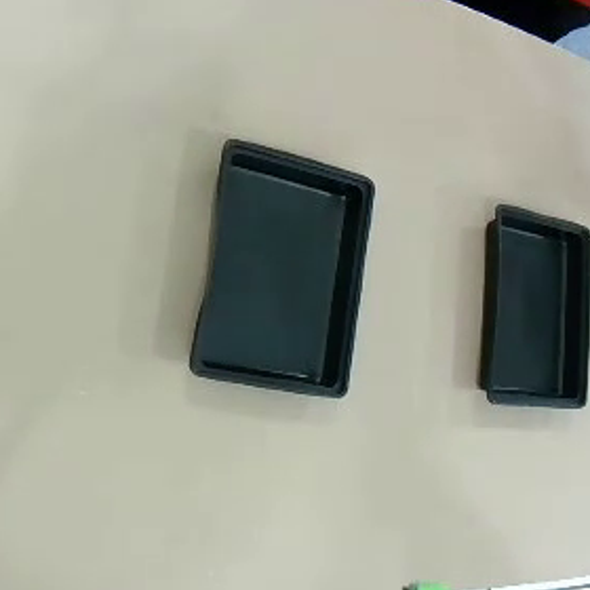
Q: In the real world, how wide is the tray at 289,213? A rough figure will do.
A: ~128 mm
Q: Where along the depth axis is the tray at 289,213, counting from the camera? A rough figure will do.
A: ~628 mm
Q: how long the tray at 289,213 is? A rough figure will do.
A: ~189 mm
